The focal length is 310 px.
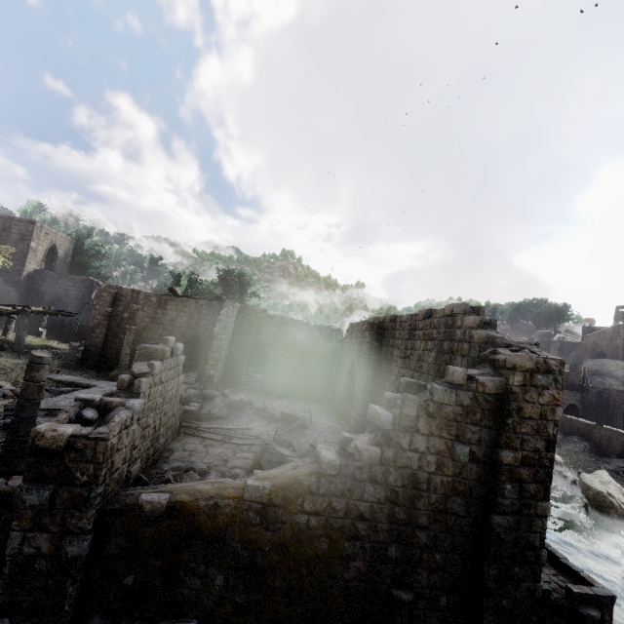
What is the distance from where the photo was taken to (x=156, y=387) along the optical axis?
31.3 feet

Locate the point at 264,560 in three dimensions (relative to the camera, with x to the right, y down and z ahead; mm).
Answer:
(-999, 5241, 6590)

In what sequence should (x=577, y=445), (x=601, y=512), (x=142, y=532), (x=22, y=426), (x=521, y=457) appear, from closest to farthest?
(x=142, y=532) → (x=521, y=457) → (x=22, y=426) → (x=601, y=512) → (x=577, y=445)

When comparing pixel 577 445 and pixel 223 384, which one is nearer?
pixel 223 384

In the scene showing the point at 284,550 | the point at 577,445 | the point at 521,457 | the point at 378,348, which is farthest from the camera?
the point at 577,445

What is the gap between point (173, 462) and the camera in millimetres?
10812

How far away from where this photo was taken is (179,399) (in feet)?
41.5

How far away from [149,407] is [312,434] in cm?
971

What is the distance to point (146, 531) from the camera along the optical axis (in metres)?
6.29

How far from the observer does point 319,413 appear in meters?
22.3

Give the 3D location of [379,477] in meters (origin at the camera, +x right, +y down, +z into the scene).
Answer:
(1.54, 3.76, 7.09)

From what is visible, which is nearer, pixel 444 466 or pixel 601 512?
pixel 444 466

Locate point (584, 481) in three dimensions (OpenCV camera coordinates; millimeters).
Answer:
(20376, 12648, 23328)

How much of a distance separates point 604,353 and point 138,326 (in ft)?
281

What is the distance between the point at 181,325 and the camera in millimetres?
25594

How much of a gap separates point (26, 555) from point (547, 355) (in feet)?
38.7

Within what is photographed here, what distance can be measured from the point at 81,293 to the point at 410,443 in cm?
3495

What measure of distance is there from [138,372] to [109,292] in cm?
1981

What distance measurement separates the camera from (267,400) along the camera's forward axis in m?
23.7

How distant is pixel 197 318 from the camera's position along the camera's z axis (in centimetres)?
2580

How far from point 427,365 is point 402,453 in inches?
202

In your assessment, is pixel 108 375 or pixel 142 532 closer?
pixel 142 532

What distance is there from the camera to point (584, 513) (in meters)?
24.4
